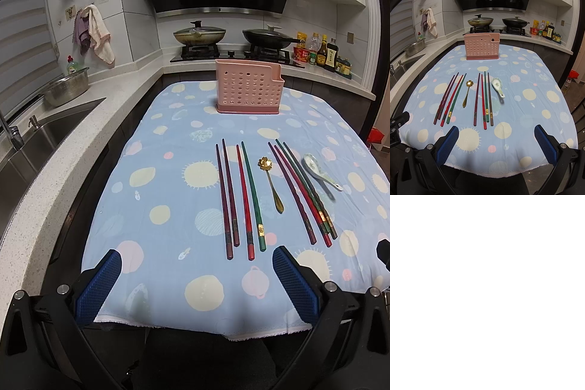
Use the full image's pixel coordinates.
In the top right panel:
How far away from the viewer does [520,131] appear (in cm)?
21.7

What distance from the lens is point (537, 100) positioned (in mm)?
284

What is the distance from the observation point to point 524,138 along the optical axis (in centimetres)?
20.3

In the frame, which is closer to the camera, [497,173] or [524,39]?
[497,173]

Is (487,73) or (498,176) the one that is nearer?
(498,176)

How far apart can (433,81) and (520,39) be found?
0.817m

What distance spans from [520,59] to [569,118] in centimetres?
39.9

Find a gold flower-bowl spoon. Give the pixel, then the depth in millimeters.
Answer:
(466,93), 316 millimeters

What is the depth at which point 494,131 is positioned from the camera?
0.734 ft

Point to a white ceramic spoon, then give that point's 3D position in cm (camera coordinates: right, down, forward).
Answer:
(498, 87), at (3.8, -3.6, 32.5)

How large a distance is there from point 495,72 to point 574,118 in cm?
144.0

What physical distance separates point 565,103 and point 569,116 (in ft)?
0.203

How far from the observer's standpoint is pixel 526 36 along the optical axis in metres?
0.763

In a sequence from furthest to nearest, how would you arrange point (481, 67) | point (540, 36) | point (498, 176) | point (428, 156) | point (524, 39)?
point (540, 36) > point (524, 39) > point (481, 67) > point (498, 176) > point (428, 156)

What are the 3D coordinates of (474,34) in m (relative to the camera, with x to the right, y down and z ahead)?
(-0.079, -0.344, 0.425)

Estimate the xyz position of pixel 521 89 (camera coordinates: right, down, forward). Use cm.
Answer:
(12.3, -3.0, 31.9)

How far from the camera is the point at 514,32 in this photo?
2.779 feet

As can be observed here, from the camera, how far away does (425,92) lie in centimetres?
33.5

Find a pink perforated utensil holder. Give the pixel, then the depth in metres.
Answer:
(482, 45), 0.425 metres

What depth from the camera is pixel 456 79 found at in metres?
0.373
